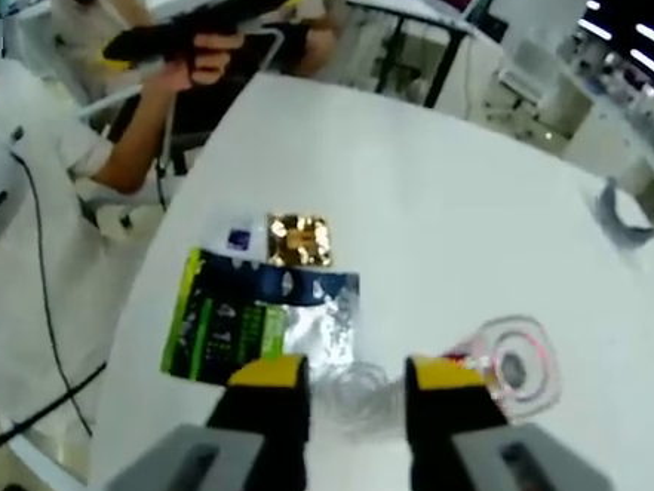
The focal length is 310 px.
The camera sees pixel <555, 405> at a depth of 0.235 metres.
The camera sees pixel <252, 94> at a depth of 0.460 metres.
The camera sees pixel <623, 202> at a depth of 0.583 metres.
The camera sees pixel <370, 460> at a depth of 0.196 metres.
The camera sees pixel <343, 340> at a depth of 0.248 metres.
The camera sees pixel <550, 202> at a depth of 0.460 metres.
